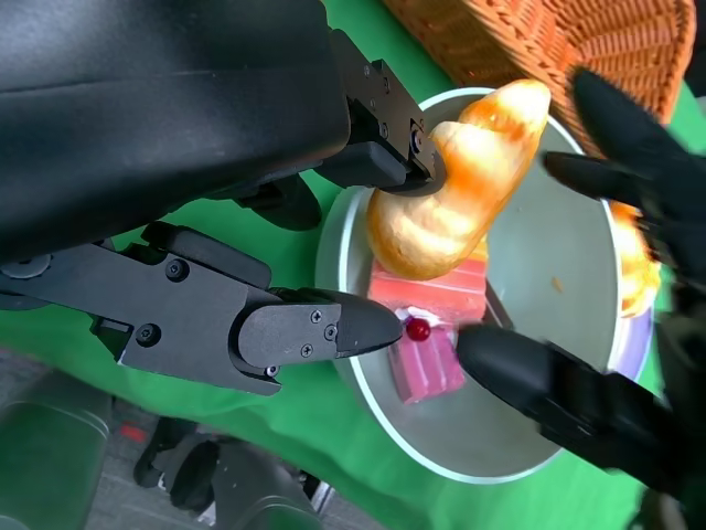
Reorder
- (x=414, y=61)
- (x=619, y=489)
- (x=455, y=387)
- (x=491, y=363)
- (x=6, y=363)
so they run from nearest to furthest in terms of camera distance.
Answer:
(x=491, y=363)
(x=455, y=387)
(x=414, y=61)
(x=619, y=489)
(x=6, y=363)

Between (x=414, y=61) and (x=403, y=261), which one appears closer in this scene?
(x=403, y=261)

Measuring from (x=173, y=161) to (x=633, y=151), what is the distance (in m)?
0.154

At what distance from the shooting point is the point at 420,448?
20.3 cm

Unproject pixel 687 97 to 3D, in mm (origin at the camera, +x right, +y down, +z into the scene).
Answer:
(410, -211, 535)

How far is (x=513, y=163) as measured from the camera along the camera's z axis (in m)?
0.187

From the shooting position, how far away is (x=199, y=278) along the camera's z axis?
0.330ft

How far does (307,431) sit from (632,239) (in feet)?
1.035

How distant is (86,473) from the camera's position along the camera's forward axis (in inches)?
11.95

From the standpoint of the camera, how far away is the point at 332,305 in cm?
12.9

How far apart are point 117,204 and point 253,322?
0.052 m

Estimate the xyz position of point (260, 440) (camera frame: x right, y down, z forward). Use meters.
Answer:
(-0.060, 0.105, 0.260)

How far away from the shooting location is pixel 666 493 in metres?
0.181

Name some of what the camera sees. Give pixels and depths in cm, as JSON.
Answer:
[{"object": "pink cake", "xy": [429, 331], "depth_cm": 24.4}]

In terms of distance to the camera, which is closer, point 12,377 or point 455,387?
point 455,387

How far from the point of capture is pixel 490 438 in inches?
9.36

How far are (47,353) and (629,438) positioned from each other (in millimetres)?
266

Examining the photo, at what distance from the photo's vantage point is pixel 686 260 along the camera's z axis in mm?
148
